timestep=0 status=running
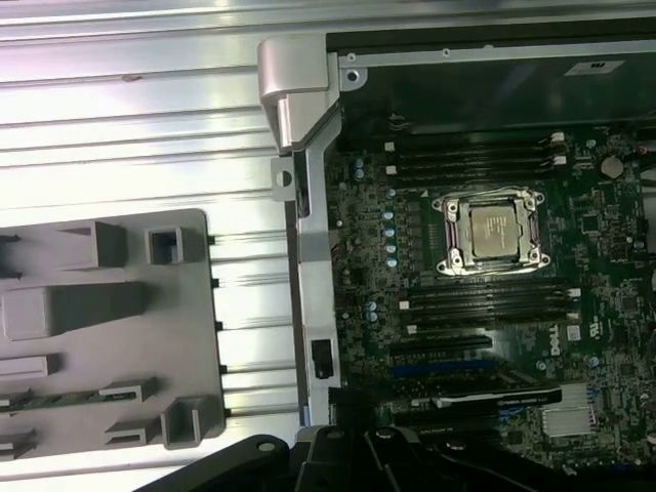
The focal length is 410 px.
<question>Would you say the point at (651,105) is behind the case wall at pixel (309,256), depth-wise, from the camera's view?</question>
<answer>Yes</answer>
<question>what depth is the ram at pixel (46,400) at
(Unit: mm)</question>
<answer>It's 348 mm away.</answer>
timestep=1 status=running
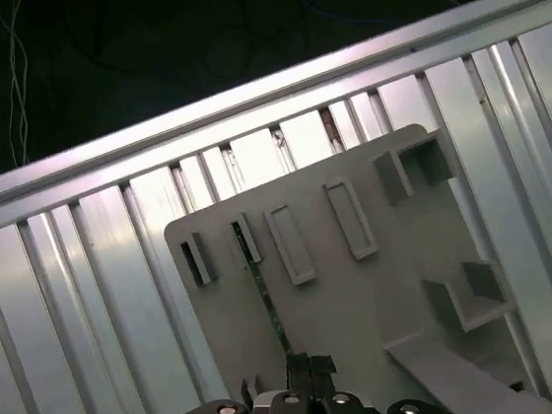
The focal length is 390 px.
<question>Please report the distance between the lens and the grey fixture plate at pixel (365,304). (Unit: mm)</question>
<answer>Its depth is about 279 mm.</answer>
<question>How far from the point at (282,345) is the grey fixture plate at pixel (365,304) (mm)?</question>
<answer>It comes to 66 mm.</answer>
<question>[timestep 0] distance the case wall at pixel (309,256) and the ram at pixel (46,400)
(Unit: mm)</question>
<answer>It's about 300 mm.</answer>
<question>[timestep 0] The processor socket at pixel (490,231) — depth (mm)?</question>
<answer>Approximately 354 mm.</answer>
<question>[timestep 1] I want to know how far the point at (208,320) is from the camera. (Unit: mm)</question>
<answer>It's roughly 278 mm from the lens.</answer>
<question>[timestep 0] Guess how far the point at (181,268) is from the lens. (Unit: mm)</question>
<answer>I'd estimate 367 mm.</answer>
